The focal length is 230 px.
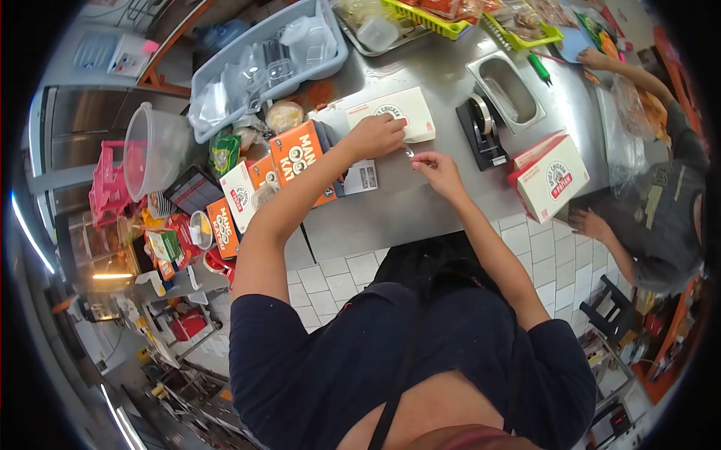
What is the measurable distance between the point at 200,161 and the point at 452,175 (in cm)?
77.1

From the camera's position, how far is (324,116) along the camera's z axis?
54.4cm

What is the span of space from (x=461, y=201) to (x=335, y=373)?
1.064 ft

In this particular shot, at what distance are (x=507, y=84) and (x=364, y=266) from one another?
1.18 meters

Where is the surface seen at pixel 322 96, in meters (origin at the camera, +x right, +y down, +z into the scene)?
(-0.112, -0.320, 0.529)

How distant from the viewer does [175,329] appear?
6.077 ft

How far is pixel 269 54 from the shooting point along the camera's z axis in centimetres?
49.8

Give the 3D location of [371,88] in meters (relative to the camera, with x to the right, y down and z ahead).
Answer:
(0.013, -0.326, 0.508)

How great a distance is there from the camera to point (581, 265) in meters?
1.16

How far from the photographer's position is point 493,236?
13.61 inches

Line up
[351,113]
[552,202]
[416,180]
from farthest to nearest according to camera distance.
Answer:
[416,180] > [351,113] > [552,202]

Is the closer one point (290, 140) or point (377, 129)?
point (377, 129)

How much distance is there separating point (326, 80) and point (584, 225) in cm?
83.3

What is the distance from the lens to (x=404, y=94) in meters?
0.45

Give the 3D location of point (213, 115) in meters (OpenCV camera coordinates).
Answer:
(-0.459, -0.315, 0.529)

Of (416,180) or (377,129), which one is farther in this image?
(416,180)

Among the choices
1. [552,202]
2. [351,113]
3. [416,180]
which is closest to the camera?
[552,202]

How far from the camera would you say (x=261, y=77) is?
0.47m

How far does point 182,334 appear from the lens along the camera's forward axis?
1736 millimetres

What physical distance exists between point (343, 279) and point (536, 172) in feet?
4.35

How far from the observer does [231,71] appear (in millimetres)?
525

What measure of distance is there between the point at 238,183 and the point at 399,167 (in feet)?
1.42

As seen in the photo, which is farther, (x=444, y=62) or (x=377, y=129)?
(x=444, y=62)
